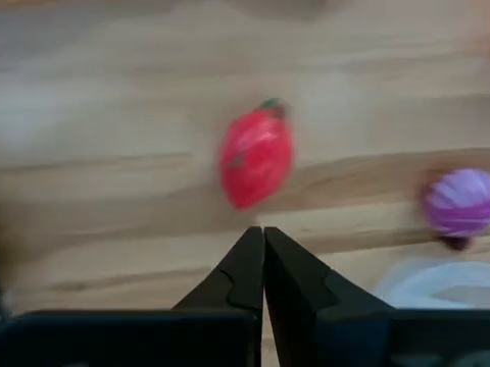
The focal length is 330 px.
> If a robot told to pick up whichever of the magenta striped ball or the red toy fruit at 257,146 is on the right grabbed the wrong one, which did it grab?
the red toy fruit
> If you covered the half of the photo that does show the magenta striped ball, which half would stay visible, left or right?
left
